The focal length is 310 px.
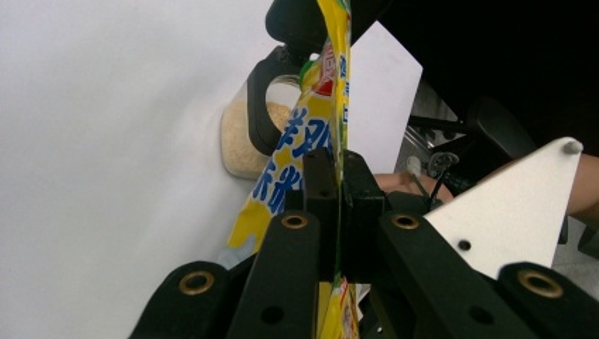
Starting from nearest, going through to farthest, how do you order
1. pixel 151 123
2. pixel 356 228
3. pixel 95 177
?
pixel 356 228, pixel 95 177, pixel 151 123

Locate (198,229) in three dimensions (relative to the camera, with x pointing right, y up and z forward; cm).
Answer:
(-8.3, -4.9, 25.0)

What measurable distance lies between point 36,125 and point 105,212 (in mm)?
76

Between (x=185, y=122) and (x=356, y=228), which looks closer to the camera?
(x=356, y=228)

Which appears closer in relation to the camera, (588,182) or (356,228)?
(356,228)

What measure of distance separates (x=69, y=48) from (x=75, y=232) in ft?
0.46

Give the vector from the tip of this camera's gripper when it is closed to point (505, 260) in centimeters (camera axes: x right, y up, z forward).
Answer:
(7.3, -3.5, 1.1)

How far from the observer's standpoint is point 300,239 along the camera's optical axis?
0.07 metres

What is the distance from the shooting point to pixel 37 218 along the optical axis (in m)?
0.20

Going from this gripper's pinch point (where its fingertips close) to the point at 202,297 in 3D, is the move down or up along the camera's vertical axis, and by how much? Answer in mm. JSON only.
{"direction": "down", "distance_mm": 21}

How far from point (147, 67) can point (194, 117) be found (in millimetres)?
57

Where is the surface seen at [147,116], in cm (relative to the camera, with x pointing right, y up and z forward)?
(-12.6, 4.4, 25.2)

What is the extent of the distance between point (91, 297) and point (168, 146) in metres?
0.12

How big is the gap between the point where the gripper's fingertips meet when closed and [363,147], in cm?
27.4

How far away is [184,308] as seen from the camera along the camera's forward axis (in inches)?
2.06

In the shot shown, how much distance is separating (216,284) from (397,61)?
1.539 ft

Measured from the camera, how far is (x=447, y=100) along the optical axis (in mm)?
1439

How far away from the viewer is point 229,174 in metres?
0.28

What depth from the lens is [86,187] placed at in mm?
217

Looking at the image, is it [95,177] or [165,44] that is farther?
[165,44]

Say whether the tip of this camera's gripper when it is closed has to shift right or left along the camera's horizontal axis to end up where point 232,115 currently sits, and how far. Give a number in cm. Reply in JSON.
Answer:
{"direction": "left", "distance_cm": 6.8}

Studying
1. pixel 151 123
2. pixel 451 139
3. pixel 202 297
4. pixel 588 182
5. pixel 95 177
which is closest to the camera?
pixel 202 297

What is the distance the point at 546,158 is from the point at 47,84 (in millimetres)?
310

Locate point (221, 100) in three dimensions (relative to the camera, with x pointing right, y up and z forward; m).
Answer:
(-0.075, 0.066, 0.292)

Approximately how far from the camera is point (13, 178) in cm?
19.7

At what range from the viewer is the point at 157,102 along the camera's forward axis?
0.26m

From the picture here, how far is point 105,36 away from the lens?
9.87 inches
